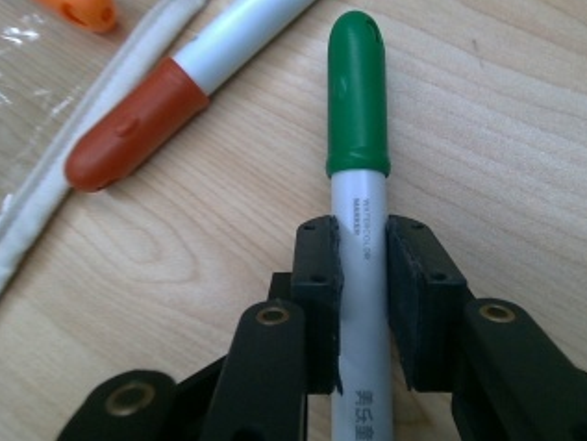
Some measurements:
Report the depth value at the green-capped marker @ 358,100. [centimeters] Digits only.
9.1
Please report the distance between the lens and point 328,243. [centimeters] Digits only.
8.3
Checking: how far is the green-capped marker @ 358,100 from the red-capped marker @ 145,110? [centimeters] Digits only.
6.5
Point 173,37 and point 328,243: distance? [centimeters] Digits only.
9.5
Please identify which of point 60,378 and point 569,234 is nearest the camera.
point 569,234
